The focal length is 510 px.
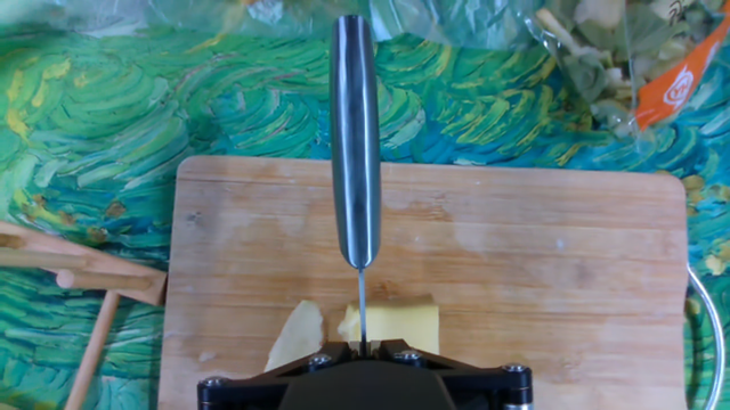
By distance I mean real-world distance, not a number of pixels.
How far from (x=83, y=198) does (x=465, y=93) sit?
0.273 meters

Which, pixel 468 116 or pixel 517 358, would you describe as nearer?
pixel 517 358

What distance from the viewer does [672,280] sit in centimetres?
33.9

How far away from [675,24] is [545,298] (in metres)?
0.187

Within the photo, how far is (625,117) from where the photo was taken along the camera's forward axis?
33.4 cm

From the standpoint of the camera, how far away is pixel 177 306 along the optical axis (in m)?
0.334

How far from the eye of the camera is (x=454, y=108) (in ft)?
1.185

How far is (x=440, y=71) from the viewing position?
1.195 feet

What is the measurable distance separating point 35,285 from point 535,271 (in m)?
0.332

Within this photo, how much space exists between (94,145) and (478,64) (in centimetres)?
27.3

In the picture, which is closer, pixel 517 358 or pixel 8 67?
pixel 517 358

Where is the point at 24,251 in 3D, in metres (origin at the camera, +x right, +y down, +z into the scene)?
(-0.220, 0.025, 0.329)

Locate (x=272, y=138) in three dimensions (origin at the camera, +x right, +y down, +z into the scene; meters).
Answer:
(-0.068, -0.051, 0.357)

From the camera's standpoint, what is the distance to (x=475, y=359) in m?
0.332

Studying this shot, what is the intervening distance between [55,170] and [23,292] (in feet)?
0.277

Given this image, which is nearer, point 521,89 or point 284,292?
point 284,292

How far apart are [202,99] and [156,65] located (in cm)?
4.1

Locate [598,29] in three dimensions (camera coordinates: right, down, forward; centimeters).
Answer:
(14.7, -11.8, 33.3)

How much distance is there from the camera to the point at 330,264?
0.339 m

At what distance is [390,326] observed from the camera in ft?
1.015

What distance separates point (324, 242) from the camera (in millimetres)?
341
